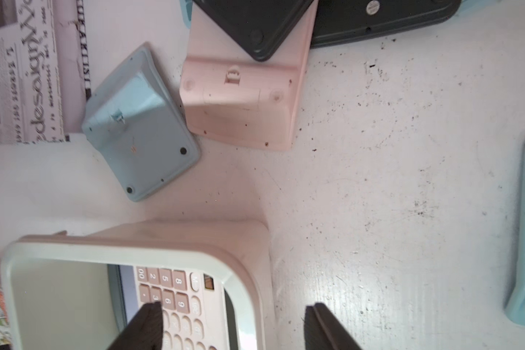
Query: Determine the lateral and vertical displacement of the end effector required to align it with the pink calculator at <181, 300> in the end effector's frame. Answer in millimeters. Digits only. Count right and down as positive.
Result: (-56, 117)
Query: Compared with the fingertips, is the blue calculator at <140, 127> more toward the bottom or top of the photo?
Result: top
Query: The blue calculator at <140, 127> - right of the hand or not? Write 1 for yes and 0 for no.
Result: 0
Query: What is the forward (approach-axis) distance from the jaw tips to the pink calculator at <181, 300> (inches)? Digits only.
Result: 4
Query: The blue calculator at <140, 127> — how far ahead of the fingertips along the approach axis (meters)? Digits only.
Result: 0.22
